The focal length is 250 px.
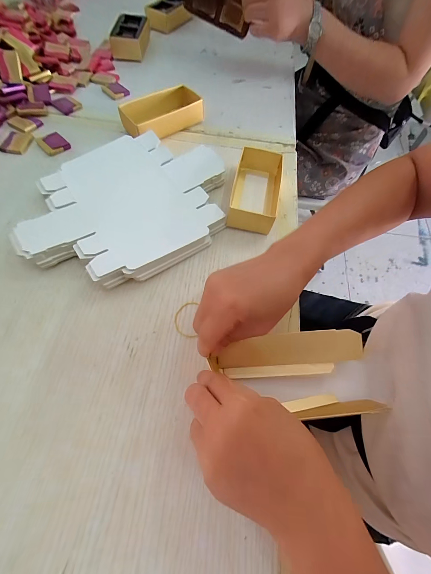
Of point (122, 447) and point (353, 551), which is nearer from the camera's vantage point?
point (353, 551)

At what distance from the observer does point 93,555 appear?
0.175 m

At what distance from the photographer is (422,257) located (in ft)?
3.932

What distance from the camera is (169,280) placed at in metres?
0.281

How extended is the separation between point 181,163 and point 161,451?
1.062ft

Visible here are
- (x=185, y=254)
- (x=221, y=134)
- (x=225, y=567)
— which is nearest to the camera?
(x=225, y=567)

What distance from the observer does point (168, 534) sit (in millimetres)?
183

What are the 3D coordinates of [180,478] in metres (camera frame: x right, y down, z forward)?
(-0.027, 0.152, 0.198)

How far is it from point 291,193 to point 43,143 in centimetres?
35.4

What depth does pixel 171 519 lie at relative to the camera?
187 mm

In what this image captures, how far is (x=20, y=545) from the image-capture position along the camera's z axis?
0.577ft

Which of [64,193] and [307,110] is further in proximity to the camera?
[307,110]

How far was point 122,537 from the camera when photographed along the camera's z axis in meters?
0.180

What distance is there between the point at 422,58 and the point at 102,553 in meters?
0.791

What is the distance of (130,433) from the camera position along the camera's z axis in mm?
210

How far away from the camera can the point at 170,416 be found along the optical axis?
21.8 centimetres

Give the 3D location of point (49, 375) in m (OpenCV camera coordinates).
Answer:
(-0.150, 0.080, 0.229)

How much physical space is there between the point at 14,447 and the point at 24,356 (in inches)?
2.92

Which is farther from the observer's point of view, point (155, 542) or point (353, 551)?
point (155, 542)

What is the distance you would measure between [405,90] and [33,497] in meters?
0.798

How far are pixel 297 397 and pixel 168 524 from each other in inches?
5.51

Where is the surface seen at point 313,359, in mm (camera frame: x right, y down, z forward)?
(91, 67, 235)

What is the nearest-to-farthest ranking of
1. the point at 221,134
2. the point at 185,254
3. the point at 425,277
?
the point at 185,254 < the point at 221,134 < the point at 425,277
